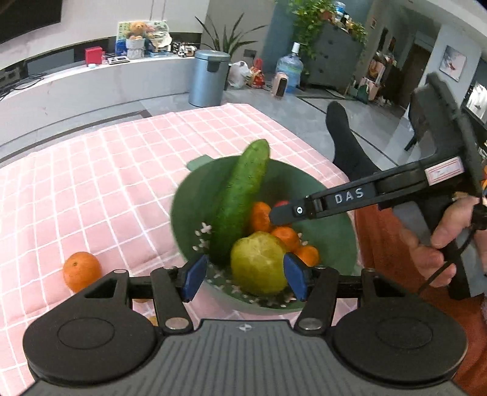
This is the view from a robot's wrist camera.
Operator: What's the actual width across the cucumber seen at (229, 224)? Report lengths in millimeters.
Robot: About 35 millimeters, judging by the image.
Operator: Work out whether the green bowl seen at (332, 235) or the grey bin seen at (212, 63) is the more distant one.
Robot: The farther one is the grey bin.
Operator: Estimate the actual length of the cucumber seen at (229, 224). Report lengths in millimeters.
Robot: It's about 149 millimeters long.
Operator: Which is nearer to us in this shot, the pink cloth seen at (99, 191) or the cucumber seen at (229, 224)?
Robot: Closer: the cucumber
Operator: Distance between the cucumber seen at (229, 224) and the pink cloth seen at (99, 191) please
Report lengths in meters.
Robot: About 0.209 meters.
